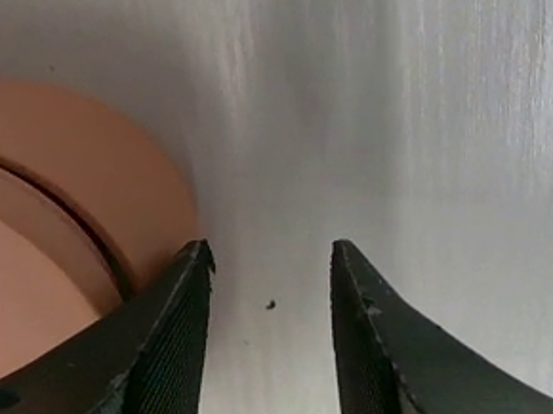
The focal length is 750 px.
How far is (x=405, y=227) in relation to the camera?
0.545 ft

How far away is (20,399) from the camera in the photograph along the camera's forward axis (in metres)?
0.074

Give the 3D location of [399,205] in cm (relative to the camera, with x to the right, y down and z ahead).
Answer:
(2.7, -0.1, 16.4)

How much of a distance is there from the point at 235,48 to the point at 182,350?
74mm

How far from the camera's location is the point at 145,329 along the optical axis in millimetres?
98

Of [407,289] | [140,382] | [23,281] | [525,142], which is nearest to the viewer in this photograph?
[140,382]

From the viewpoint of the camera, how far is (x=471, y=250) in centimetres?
16.5

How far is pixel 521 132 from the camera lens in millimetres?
152

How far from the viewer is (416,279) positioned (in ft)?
0.562

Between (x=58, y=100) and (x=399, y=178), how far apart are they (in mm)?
74

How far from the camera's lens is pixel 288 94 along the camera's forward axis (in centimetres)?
15.7

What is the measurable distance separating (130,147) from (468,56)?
0.232 ft

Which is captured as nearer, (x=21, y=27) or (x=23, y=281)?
(x=23, y=281)

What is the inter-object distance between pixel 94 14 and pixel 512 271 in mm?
107

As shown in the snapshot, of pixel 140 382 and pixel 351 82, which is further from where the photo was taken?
pixel 351 82

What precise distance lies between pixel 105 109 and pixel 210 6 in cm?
3.3

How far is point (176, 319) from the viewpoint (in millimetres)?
107

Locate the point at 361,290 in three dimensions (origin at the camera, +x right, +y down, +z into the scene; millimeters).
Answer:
(13, 12, 114)

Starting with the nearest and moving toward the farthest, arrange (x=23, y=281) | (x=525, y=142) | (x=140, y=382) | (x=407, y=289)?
(x=140, y=382), (x=23, y=281), (x=525, y=142), (x=407, y=289)

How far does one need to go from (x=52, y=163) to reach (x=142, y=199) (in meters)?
0.020

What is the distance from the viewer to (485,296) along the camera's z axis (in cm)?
17.0

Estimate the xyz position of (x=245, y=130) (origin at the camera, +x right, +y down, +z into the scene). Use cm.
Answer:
(-0.7, -1.7, 16.2)
